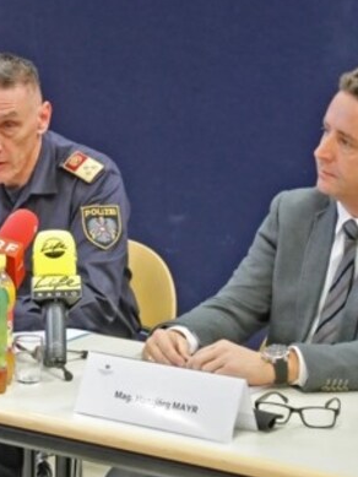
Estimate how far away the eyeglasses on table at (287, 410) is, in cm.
211.9
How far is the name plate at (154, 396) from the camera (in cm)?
200.8
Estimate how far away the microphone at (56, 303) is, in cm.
229.3
